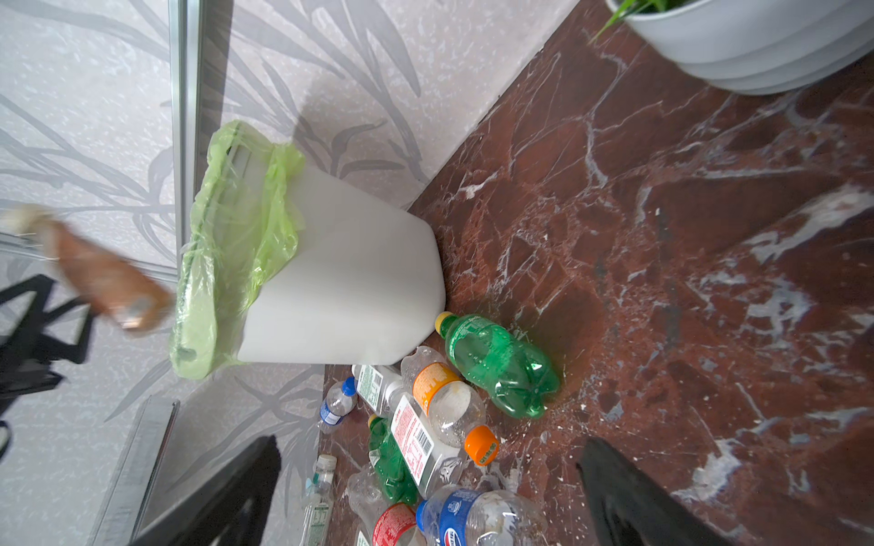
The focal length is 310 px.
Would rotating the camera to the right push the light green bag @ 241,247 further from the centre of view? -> Yes.
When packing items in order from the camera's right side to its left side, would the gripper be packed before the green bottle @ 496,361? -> No.
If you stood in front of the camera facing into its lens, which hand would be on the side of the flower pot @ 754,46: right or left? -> Left.
